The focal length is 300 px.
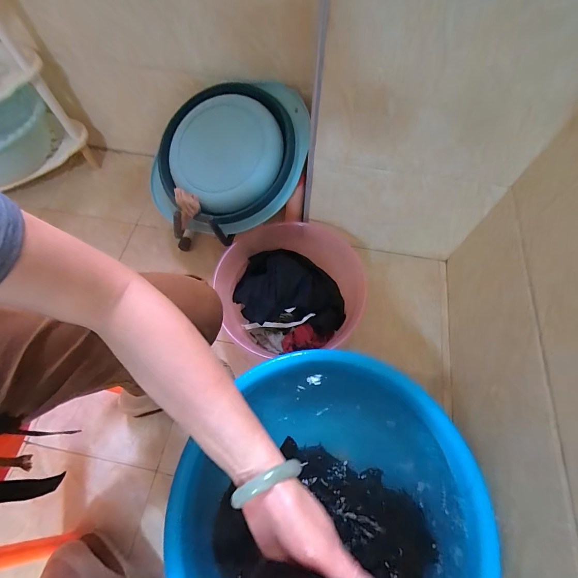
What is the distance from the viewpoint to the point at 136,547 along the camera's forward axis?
1.907 feet

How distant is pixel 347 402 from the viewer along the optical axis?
0.568 meters

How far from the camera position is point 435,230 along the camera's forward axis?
74.6 cm

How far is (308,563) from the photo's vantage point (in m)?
0.235

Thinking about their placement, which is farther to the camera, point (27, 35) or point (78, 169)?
point (78, 169)

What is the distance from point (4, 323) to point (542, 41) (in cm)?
78.4

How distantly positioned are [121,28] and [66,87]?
30.4 centimetres

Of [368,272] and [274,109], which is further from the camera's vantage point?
[368,272]

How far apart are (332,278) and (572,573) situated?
0.577 m

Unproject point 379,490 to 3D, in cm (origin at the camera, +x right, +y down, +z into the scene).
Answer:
(15.4, 34.5, 52.1)

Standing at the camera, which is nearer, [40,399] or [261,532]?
[261,532]

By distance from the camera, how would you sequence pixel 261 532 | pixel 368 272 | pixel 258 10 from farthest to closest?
pixel 368 272 → pixel 258 10 → pixel 261 532

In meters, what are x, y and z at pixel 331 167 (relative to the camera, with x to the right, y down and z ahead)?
(0.093, -0.264, 0.664)

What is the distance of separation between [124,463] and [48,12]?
1.026 m

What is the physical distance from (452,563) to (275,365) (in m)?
0.405

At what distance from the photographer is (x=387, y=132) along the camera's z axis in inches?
21.99

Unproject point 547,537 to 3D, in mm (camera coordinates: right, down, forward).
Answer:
(345, 331, 407)

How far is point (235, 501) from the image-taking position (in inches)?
10.50

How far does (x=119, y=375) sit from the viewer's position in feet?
1.116

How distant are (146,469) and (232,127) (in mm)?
787

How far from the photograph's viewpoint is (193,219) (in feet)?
2.329

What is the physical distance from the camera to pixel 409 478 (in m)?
0.520

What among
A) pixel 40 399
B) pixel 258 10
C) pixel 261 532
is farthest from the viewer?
pixel 258 10
